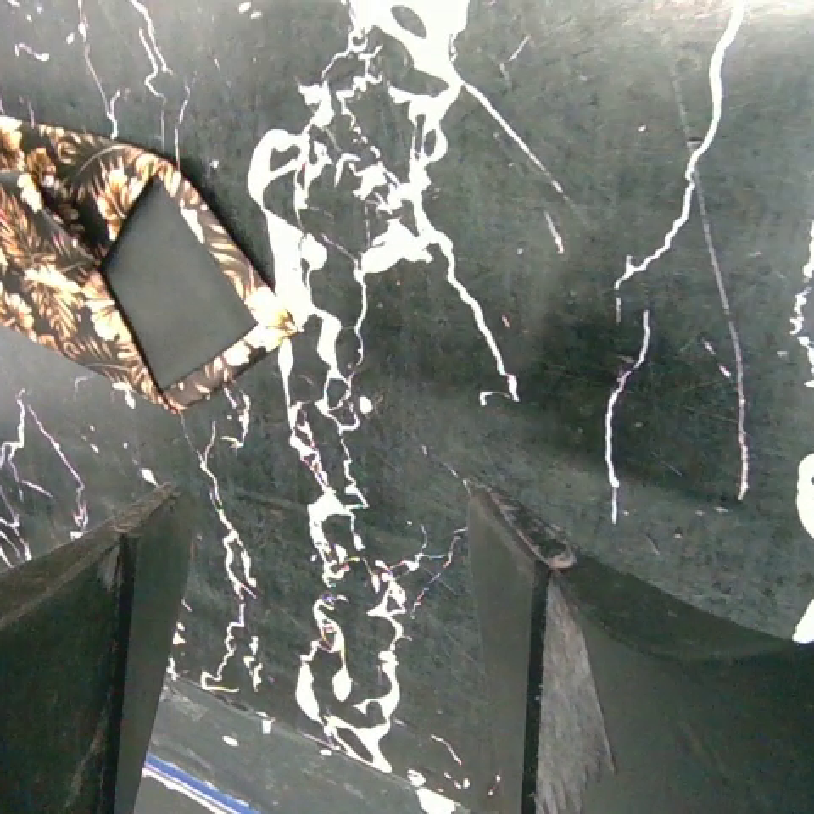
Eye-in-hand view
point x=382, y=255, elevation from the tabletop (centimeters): 0.0
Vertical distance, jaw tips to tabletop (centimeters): 5.5
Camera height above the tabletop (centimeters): 16.3
